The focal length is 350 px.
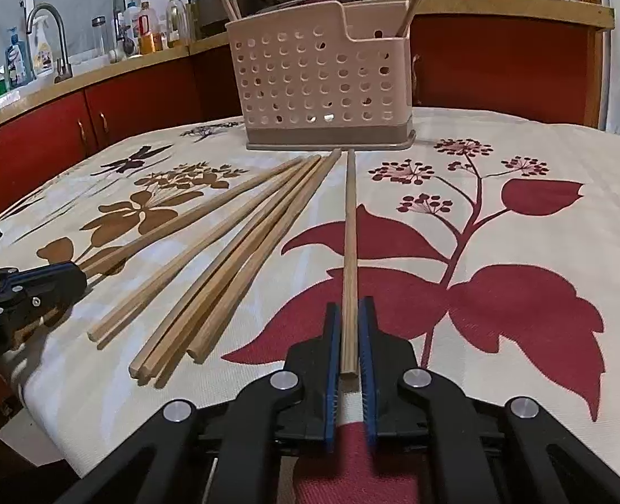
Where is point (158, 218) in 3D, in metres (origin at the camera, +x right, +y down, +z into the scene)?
(-0.120, -0.024, 0.254)

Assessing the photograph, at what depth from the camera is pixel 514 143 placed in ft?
0.938

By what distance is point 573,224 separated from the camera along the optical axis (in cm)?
16.3

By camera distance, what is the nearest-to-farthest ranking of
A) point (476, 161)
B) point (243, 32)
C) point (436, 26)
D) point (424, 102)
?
1. point (476, 161)
2. point (243, 32)
3. point (436, 26)
4. point (424, 102)

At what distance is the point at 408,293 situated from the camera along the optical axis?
0.482 ft

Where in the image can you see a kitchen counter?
(57, 91)

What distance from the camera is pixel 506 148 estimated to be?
0.911 feet

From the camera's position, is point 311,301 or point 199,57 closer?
point 311,301

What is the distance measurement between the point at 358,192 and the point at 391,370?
0.566 ft

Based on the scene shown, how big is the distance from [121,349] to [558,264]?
0.710 ft

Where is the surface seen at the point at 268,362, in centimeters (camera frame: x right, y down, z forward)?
(-1.6, 4.3, 12.8)

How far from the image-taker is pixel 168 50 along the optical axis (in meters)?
0.869

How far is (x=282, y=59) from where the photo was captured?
0.955ft

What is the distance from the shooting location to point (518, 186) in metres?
0.212

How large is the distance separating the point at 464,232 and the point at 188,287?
0.152 meters

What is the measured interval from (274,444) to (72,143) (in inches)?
38.69

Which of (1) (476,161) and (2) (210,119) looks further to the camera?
(2) (210,119)

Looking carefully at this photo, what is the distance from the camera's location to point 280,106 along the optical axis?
1.065 ft
